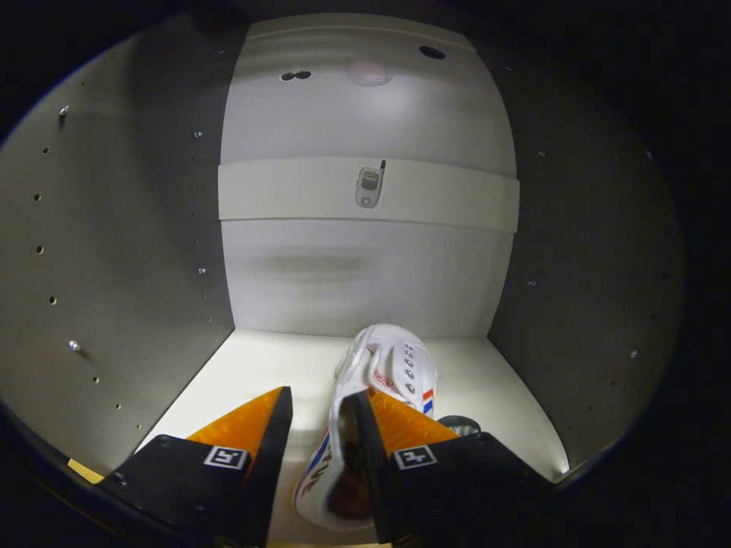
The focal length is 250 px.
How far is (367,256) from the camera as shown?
24.5cm

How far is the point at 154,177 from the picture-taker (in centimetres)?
12.7

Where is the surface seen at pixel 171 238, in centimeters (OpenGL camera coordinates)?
(-16.1, 3.7, -16.3)

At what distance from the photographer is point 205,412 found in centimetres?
13.9

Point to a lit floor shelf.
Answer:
(261, 365)

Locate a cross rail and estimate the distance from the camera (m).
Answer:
(292, 190), 0.223 m

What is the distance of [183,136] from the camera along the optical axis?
0.147m

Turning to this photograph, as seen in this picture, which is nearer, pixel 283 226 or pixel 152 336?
pixel 152 336

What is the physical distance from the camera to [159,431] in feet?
0.335

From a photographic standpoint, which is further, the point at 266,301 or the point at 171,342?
the point at 266,301

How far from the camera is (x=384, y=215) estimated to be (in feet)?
0.759

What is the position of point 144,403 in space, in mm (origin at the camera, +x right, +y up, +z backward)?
(-165, -115, -107)

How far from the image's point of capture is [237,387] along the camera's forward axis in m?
0.174

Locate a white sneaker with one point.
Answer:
(394, 365)

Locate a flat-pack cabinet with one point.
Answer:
[154, 228]

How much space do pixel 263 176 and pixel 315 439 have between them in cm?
27.0

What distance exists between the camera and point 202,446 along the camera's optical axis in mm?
51

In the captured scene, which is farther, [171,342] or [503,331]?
[503,331]

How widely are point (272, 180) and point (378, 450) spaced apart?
256mm

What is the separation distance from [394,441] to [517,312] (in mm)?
213

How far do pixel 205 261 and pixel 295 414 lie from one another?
0.190 m
